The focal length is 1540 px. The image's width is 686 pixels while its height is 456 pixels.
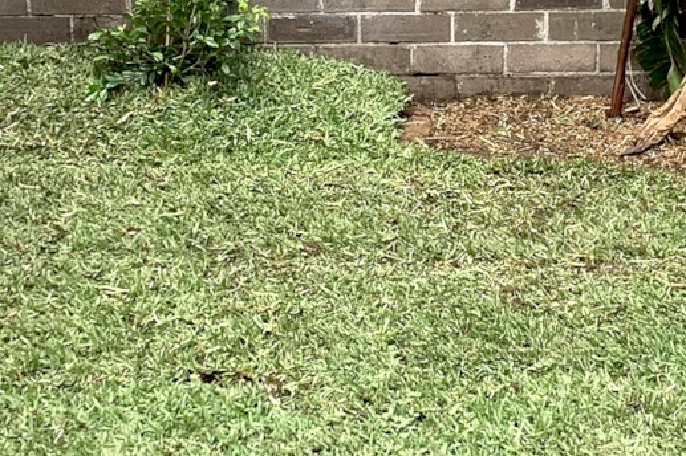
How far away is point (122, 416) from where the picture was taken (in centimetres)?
317

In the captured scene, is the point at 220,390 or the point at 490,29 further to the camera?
the point at 490,29

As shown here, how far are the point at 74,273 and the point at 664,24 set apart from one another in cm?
231

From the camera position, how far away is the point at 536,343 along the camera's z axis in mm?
3575

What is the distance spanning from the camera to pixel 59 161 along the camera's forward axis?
457 centimetres

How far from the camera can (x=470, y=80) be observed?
5.51 m

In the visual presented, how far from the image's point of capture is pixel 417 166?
4.74 metres

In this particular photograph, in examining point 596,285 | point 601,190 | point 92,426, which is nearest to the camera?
point 92,426

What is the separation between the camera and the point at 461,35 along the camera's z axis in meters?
5.45

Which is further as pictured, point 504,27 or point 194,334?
point 504,27

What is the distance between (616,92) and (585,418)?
2220 millimetres

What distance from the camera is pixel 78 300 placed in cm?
368

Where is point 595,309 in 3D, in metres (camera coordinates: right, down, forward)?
(0.60, 0.20, 3.77)

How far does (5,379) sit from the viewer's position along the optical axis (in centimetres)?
330

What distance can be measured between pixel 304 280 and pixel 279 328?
29 cm

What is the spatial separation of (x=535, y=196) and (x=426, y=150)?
0.48 m

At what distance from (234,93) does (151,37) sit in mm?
320

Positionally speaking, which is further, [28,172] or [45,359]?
[28,172]

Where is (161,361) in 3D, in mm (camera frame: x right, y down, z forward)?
(-404, 297, 3415)

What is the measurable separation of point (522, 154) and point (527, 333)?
1406mm

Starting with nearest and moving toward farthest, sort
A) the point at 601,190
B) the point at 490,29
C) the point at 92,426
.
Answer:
1. the point at 92,426
2. the point at 601,190
3. the point at 490,29

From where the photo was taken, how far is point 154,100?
4.89 meters

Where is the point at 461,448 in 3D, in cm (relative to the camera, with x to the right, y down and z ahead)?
(23, 44, 310)
